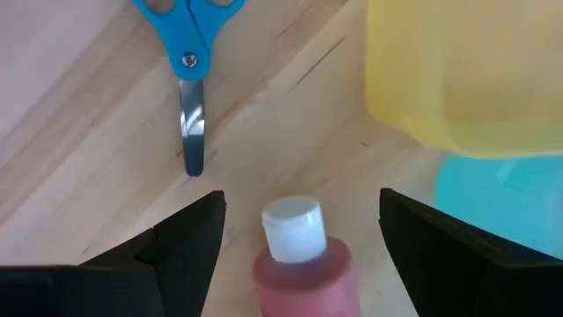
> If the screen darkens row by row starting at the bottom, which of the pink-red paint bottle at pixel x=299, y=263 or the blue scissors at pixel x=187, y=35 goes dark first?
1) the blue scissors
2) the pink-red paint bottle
2
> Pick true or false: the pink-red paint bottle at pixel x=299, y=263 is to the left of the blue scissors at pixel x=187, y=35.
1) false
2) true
1
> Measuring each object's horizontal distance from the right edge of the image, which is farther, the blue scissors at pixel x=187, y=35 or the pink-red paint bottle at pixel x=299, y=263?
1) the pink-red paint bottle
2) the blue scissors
2
